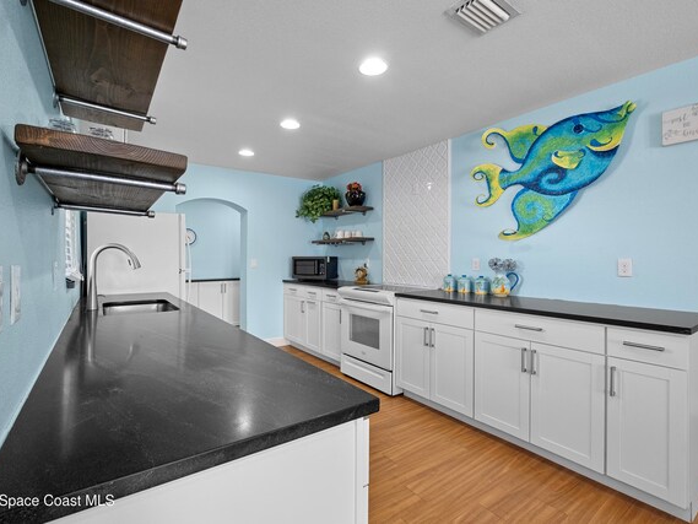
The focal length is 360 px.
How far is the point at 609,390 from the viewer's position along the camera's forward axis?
1.94 m

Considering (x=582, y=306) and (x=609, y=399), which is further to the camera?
(x=582, y=306)

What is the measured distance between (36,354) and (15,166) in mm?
530

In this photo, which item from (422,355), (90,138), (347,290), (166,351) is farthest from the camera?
(347,290)

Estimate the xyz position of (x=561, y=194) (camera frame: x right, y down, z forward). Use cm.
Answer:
(154, -49, 265)

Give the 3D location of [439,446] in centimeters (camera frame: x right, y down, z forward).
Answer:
(61, 124, 243)

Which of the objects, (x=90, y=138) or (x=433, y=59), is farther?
(x=433, y=59)

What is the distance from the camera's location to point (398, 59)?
2.05 m

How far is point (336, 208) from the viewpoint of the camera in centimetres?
477

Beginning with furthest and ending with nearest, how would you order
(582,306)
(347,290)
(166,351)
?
(347,290), (582,306), (166,351)

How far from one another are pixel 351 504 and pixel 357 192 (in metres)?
3.88

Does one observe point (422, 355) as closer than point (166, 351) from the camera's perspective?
No

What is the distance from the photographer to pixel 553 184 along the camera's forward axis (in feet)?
8.81

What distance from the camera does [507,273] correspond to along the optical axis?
2.98 m

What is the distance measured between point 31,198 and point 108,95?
0.45 meters

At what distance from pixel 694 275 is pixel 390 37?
7.03 feet

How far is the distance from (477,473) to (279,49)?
8.73ft

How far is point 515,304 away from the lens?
8.04 feet

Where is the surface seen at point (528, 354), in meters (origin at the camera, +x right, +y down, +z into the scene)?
(1.12, 0.58, 2.29)

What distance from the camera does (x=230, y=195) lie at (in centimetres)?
459

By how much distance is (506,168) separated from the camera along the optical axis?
301 centimetres

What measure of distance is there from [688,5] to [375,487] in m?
2.79

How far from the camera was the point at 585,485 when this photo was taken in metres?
2.04
